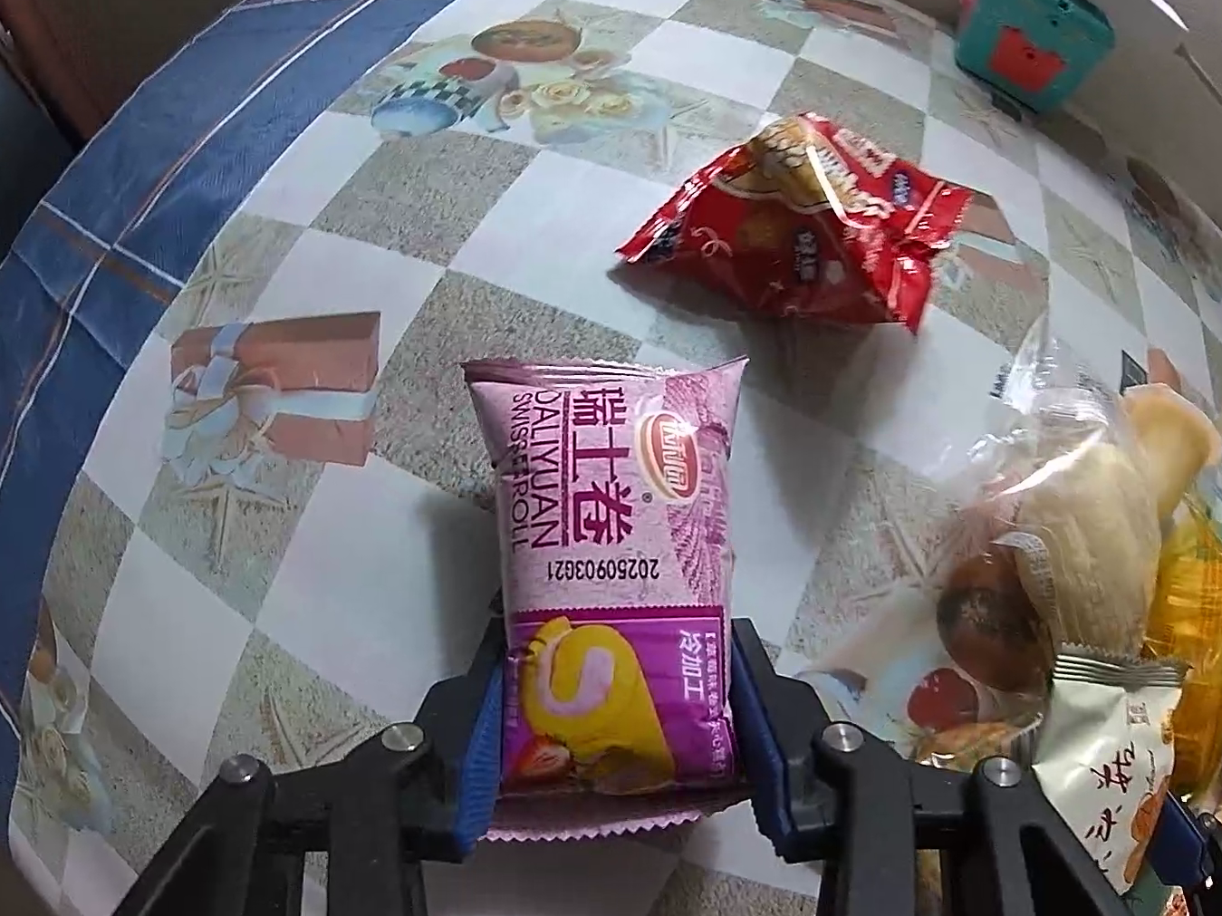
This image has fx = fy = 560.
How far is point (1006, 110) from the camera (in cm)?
19.5
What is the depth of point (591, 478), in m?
0.101
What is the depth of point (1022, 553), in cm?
12.2
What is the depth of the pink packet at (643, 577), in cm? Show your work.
Physical size ~ 4.2 cm
Opposite edges: (503, 578), (730, 577)
Size in the image = sqrt((730 - 503)**2 + (578 - 577)**2) = 227 px
Distance = focal length * physical size / size in the image = 560 * 4.2 / 227 = 10.4 cm
